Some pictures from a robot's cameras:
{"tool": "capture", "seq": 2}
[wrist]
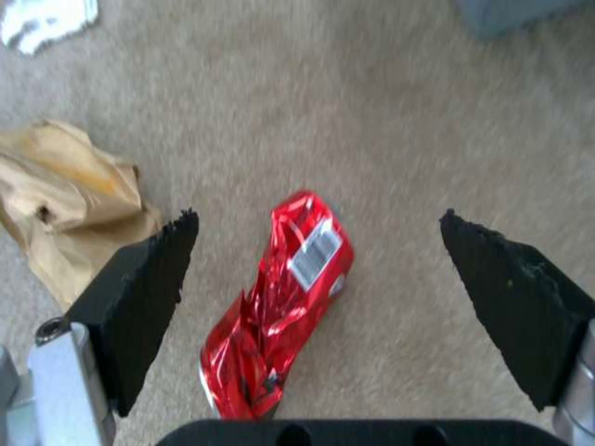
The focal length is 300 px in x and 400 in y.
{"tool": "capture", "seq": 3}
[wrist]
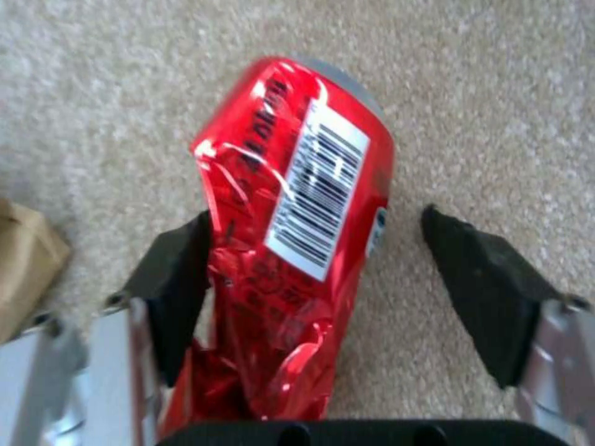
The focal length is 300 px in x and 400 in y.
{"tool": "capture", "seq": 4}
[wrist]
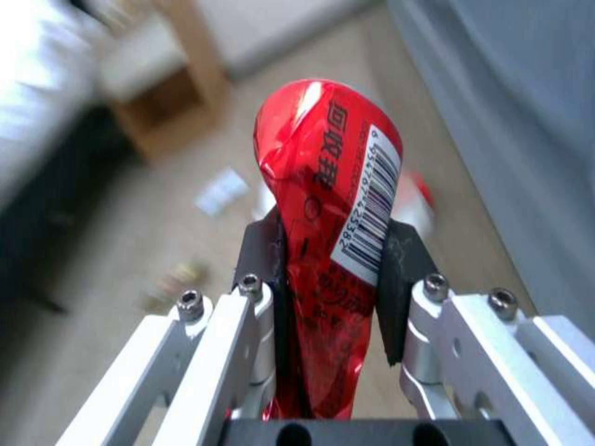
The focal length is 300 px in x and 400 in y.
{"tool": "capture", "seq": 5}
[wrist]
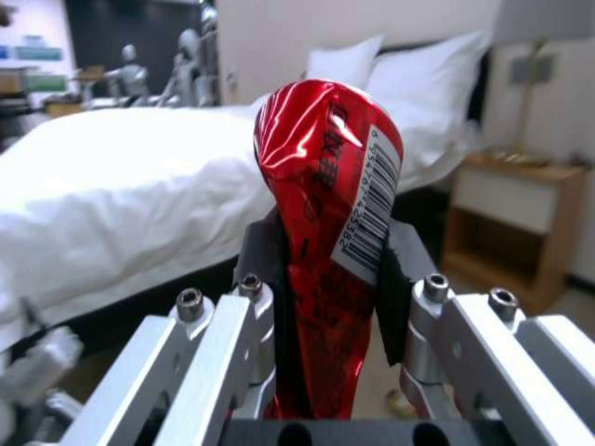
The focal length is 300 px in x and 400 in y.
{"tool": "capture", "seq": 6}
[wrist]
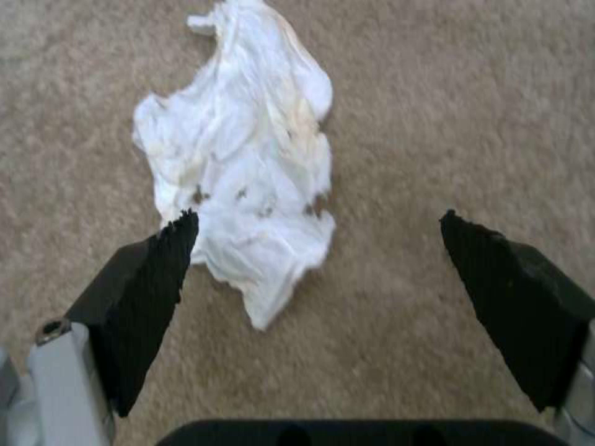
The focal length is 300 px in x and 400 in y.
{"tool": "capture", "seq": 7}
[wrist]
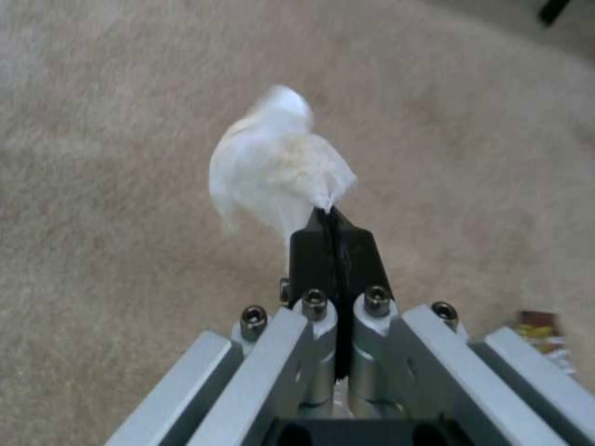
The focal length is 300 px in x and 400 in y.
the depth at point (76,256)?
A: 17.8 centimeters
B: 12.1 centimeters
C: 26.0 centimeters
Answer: C
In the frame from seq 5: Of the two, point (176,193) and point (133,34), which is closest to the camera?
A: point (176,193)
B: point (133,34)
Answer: A
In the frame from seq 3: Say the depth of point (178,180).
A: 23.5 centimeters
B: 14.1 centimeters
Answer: B
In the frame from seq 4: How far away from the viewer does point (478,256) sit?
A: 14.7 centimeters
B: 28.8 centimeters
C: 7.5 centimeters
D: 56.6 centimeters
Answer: D
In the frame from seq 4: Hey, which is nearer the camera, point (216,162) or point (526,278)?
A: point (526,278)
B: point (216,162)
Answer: A
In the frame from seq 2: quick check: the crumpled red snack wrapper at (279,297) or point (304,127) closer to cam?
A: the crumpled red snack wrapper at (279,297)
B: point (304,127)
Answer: A
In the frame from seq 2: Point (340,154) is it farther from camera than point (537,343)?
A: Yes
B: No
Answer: A
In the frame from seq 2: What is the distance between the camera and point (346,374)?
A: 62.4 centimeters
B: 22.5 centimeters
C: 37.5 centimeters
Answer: B
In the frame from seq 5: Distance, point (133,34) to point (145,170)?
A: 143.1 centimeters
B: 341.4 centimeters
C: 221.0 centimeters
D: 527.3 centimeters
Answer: D
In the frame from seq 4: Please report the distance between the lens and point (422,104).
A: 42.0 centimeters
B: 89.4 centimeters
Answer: B
